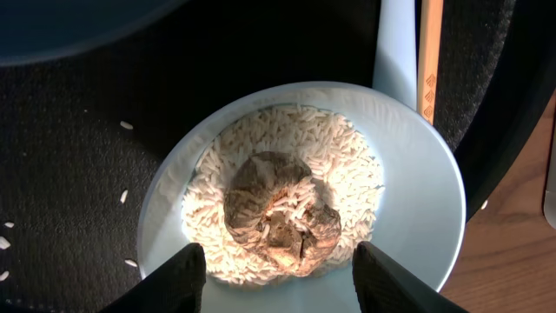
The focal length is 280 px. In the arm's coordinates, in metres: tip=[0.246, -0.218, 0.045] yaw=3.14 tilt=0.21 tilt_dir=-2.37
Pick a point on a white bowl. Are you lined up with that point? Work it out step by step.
White bowl: at (418, 234)
Where the gripper would land: (263, 192)
Error right in the image ≈ 0.065 m
Error up in the image ≈ -0.009 m
Image right, in the arm's axes = (cos(yaw), sin(yaw)) = (cos(3.14), sin(3.14)) = (-1.000, 0.002)
Image up, in the arm's axes = (-sin(yaw), cos(yaw)) = (-0.002, -1.000)
Move = error right × image right + error up × image up = 0.065 × (-1.000, 0.002) + (-0.009) × (-0.002, -1.000) = (-0.065, 0.009) m
New position = tip + move = (0.246, -0.218) + (-0.065, 0.009) = (0.181, -0.209) m
Length of the move = √((-0.065)² + 0.009²) = 0.066 m
Lined up (within 0.02 m)? 0.066 ≥ 0.02, so no
